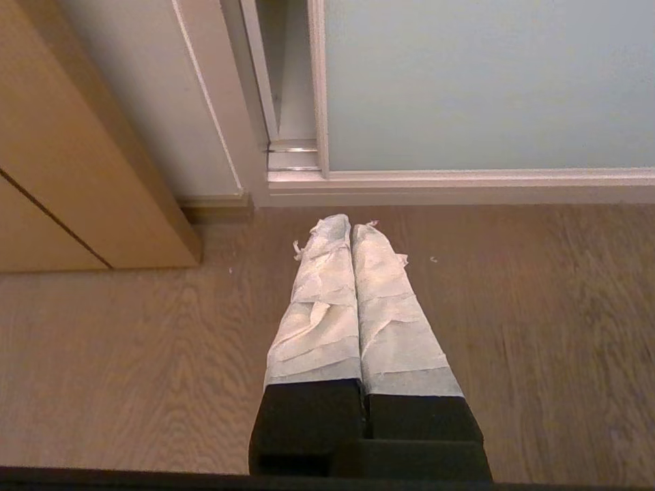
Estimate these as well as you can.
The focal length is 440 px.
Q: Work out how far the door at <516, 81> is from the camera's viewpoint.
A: 60.2 cm or so.
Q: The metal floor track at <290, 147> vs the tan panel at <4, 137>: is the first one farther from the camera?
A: Yes.
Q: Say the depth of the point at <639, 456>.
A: The depth is 65.3 cm.
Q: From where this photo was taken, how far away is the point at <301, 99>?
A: Maybe 85.3 cm.
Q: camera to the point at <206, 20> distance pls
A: 47.6 cm, roughly.
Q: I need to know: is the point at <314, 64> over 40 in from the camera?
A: No.
